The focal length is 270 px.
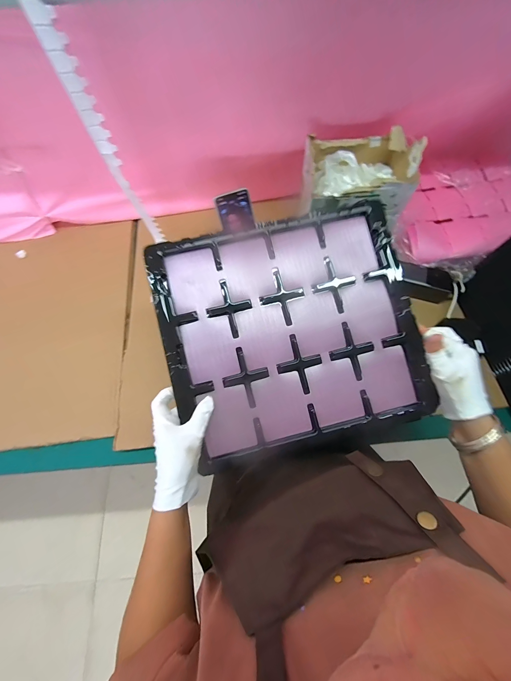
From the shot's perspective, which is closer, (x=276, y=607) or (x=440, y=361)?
(x=276, y=607)

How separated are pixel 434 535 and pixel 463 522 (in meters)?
0.035

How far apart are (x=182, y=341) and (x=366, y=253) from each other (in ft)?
1.034

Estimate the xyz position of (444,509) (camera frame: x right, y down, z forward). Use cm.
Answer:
(18.9, 16.9, 27.2)

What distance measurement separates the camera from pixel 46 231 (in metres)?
0.734

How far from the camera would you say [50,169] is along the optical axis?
24.15 inches

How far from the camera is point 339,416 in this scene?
15.89 inches

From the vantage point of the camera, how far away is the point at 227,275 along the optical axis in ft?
1.361

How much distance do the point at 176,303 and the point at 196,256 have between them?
3.10 inches

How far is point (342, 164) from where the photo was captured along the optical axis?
53.6 centimetres

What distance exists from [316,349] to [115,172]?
0.437 meters

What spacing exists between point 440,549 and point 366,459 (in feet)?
0.393

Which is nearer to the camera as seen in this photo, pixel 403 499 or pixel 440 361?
pixel 403 499

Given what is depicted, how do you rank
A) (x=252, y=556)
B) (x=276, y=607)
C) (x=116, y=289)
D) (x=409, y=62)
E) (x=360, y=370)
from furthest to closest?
(x=409, y=62) → (x=116, y=289) → (x=360, y=370) → (x=252, y=556) → (x=276, y=607)

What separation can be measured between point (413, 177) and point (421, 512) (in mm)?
519

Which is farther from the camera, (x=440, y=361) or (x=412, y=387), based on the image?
(x=412, y=387)

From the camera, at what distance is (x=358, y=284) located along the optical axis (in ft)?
1.377

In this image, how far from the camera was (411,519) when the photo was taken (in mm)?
271

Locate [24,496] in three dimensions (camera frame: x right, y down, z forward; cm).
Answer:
(-111.2, 74.8, 130.9)

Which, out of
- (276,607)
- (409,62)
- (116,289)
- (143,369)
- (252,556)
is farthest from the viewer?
(409,62)

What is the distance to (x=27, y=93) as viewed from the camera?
513 mm

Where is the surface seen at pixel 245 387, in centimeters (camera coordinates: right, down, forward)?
(-1.4, 6.9, 40.1)

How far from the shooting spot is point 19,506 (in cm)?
131.3
